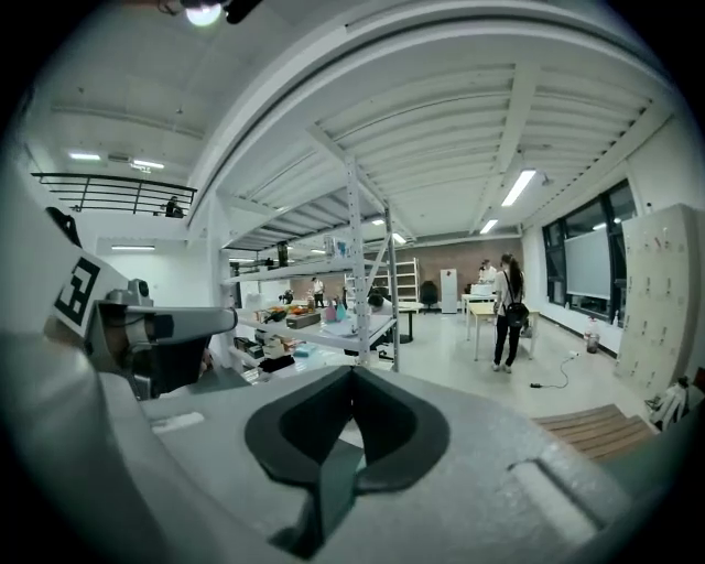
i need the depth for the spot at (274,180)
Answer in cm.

Around 210.0 cm.

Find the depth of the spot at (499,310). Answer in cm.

Roughly 173.3 cm.

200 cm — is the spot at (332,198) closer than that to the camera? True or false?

true

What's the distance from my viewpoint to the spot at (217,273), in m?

The depth is 1.729 m.

